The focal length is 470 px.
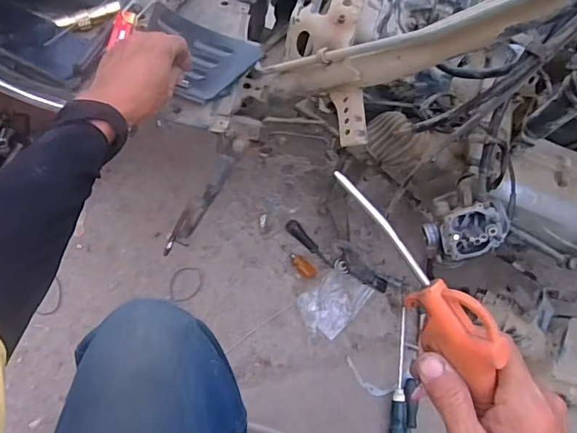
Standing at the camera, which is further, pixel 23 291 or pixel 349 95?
pixel 349 95

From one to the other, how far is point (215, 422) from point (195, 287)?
45.6 cm

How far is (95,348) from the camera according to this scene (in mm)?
409

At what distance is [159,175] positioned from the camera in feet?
3.280

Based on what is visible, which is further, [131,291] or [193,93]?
[131,291]

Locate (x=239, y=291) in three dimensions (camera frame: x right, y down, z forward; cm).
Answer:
(-9.3, 14.1, 87.4)

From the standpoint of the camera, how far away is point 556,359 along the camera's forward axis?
71.3 centimetres

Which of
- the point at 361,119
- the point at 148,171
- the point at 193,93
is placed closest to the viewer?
the point at 361,119

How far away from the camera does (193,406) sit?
399 millimetres

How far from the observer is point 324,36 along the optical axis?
1.825 feet

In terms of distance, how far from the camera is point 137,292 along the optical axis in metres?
0.854

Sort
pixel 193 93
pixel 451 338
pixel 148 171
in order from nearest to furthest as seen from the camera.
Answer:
pixel 451 338 < pixel 193 93 < pixel 148 171

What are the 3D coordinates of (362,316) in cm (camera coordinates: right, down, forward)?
(13.0, 17.7, 83.5)

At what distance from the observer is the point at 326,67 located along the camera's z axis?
54.6 centimetres

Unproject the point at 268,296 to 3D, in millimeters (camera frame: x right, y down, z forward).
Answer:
(-38, 150, 871)

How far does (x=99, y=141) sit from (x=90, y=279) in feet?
1.699

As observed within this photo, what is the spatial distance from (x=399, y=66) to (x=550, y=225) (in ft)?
1.089

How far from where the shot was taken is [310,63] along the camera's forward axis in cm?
56.2

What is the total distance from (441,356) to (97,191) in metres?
0.850

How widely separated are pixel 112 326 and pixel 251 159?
0.596m

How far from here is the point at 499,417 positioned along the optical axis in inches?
11.49

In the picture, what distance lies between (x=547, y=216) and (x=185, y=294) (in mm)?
597

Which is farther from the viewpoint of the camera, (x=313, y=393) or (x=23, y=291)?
(x=313, y=393)
